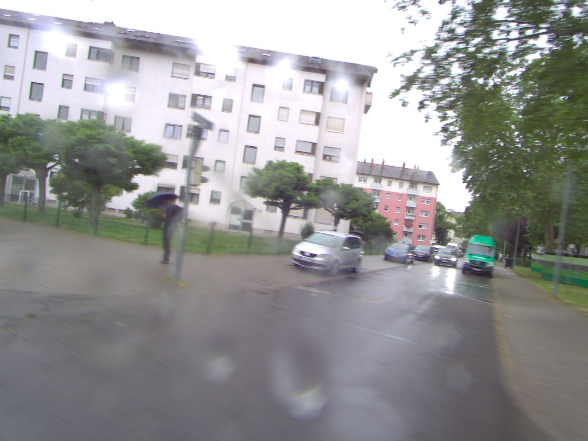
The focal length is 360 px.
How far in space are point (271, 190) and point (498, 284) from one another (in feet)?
43.3

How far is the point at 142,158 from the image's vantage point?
1750cm

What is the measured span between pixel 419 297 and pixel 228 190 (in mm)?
24922

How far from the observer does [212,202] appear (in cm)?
3346

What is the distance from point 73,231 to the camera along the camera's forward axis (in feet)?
49.7

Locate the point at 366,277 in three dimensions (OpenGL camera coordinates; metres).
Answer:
(3.08, -2.34, -15.22)

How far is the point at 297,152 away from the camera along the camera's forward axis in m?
37.8

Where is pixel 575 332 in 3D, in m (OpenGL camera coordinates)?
(6.46, -2.46, -7.98)

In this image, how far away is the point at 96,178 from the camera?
1679cm

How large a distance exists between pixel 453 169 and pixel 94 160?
96.3ft

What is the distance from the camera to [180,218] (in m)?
10.4

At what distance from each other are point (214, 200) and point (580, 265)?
29.6 metres

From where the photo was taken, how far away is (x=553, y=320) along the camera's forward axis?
916 cm

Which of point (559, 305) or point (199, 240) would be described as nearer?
point (559, 305)

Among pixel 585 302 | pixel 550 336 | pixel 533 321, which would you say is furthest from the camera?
pixel 585 302

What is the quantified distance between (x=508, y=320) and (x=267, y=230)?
1015 inches

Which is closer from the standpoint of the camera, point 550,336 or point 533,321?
point 550,336

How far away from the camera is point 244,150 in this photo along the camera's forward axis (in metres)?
33.6

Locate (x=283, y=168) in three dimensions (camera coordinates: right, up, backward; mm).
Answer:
(-608, 2907, -21459)

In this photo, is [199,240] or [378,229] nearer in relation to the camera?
[199,240]

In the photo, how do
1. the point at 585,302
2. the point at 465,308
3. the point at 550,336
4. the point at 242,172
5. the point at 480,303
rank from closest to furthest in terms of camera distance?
1. the point at 550,336
2. the point at 465,308
3. the point at 480,303
4. the point at 585,302
5. the point at 242,172

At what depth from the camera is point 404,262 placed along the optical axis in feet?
87.0

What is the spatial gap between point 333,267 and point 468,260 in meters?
15.1
